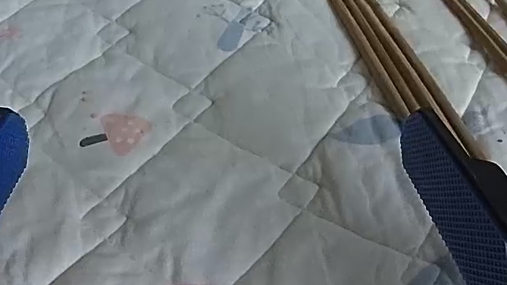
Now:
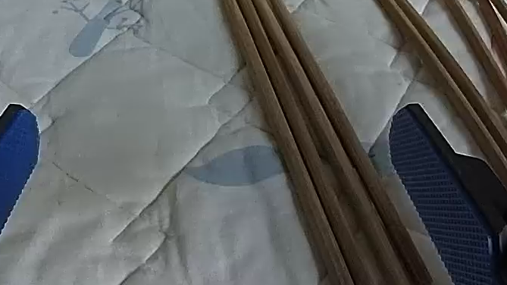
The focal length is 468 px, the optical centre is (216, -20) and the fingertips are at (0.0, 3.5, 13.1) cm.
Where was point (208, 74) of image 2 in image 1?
[333, 64]
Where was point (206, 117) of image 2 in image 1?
[338, 96]
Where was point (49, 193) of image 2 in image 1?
[222, 158]
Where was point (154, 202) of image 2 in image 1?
[307, 160]
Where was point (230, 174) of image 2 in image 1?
[364, 136]
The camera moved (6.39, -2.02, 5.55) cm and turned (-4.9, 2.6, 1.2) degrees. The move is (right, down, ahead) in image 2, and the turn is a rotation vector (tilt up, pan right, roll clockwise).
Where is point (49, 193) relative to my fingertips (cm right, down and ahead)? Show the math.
In image 1: (222, 158)
Lens distortion: too large to triangulate
Depth ≈ 17.4 cm
Right of the camera ≈ -7.0 cm
Down from the camera ≈ 9.0 cm
From the fingertips = (right, down, depth) - fingertips = (-7.0, 9.0, 17.4) - (0.0, 3.5, 13.1) = (-7.0, 5.5, 4.3) cm
Between the fingers? no
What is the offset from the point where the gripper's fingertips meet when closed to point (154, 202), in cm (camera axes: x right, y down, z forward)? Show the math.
In image 1: (307, 160)
Lens distortion: too large to triangulate
Depth ≈ 17.6 cm
Right of the camera ≈ -2.5 cm
Down from the camera ≈ 9.1 cm
From the fingertips = (right, down, depth) - fingertips = (-2.5, 9.1, 17.6) - (0.0, 3.5, 13.1) = (-2.5, 5.6, 4.5) cm
Between the fingers? no
